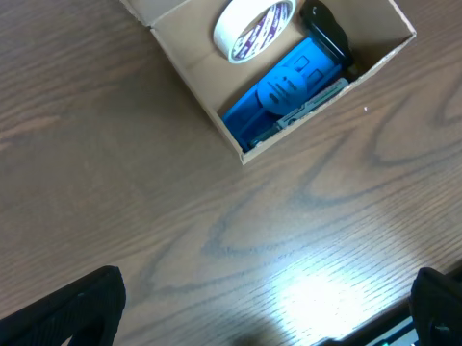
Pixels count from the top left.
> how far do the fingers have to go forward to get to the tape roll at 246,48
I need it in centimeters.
Roughly 29.7 centimeters ahead of the tips.
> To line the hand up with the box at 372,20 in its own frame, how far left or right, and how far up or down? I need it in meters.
Aligning the claw with the box at 372,20 in the gripper's frame takes 0.105 meters to the right and 0.073 meters up.
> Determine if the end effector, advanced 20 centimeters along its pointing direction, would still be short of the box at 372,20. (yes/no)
yes
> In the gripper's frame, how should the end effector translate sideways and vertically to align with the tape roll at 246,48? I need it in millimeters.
The gripper should go 20 millimeters to the left and 45 millimeters up.
